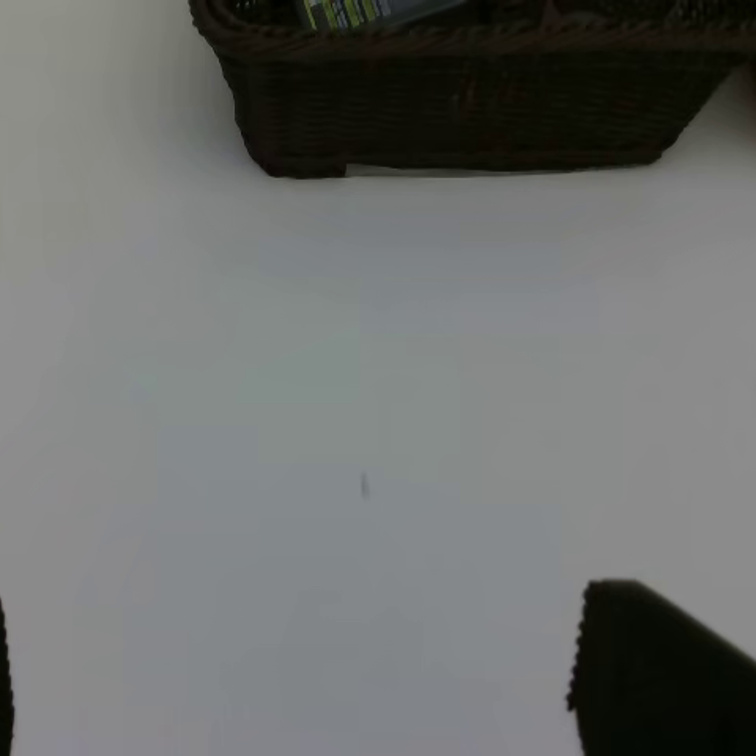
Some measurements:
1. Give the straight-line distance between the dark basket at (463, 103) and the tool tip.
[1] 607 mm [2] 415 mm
2
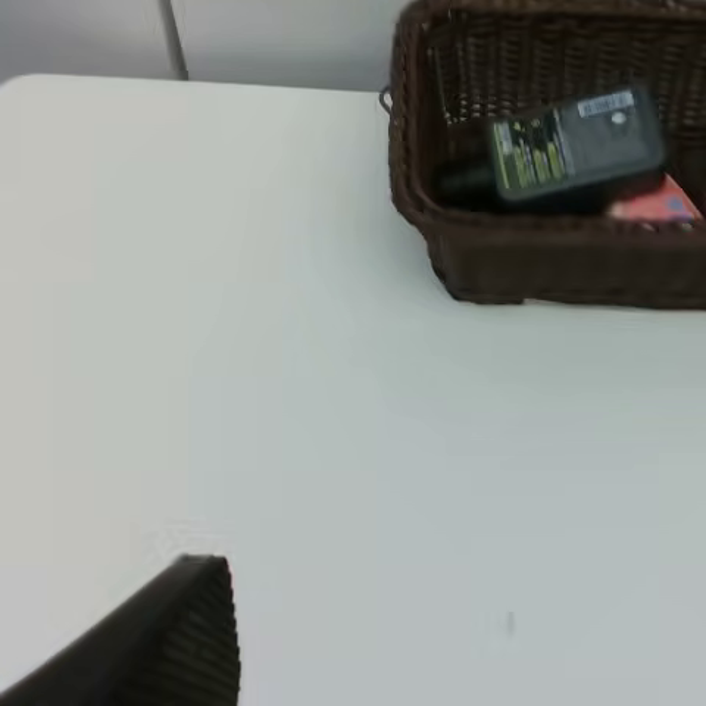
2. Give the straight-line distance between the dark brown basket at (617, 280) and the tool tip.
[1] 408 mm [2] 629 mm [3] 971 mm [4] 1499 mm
1
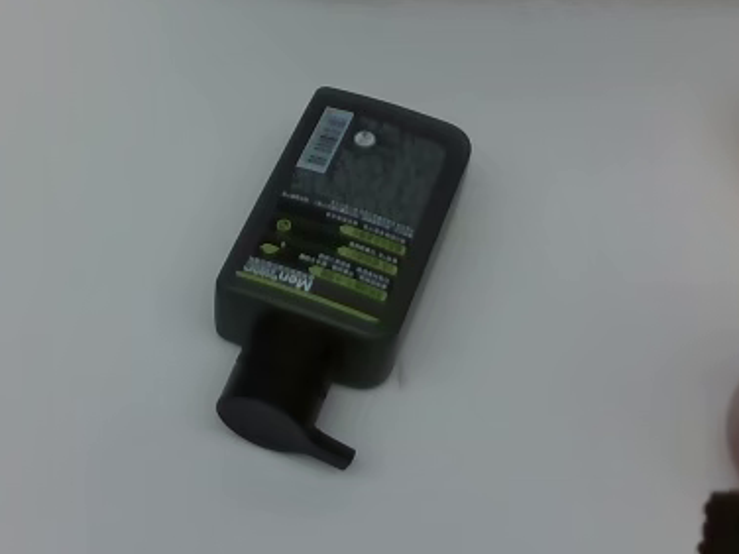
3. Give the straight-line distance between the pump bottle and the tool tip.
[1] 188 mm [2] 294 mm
2
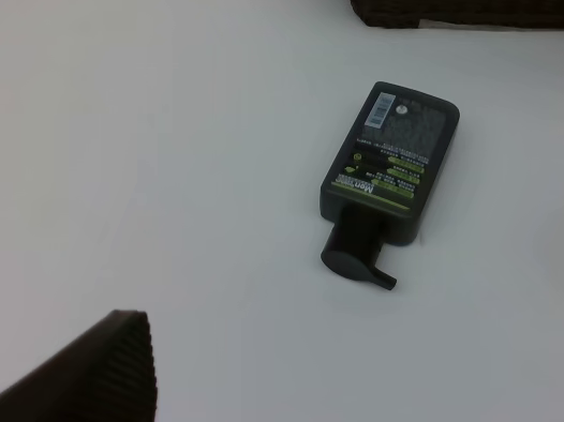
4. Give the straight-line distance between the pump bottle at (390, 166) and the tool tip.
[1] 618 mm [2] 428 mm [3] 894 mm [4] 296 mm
4
